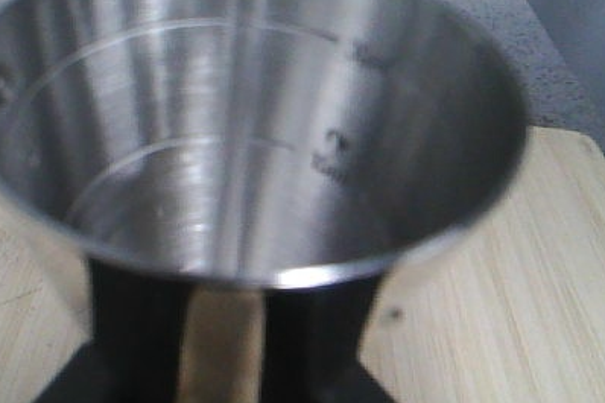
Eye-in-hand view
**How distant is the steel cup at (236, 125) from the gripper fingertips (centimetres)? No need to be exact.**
5 centimetres.

